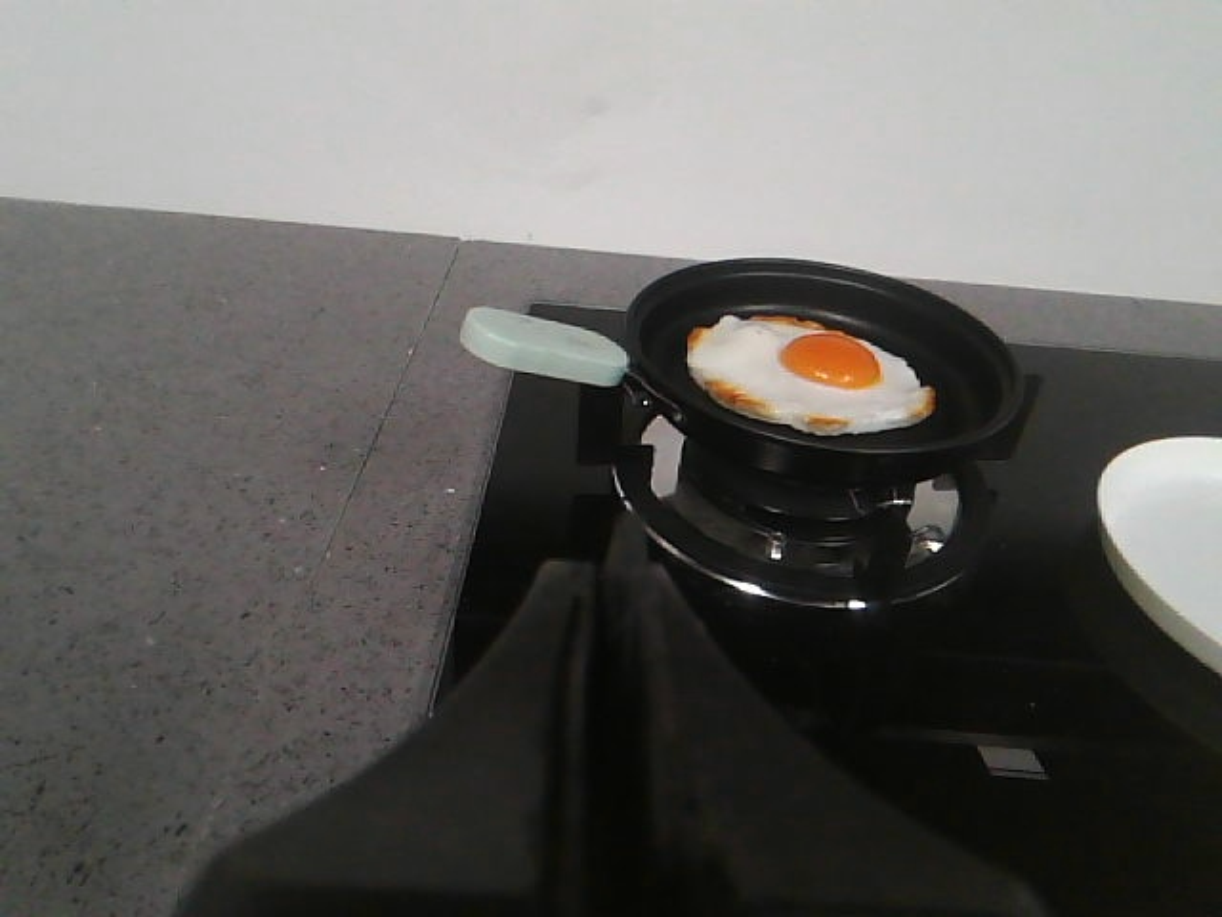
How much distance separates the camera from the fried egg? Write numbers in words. four hundred two millimetres
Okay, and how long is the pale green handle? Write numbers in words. sixty-four millimetres
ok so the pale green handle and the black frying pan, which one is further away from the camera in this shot the black frying pan
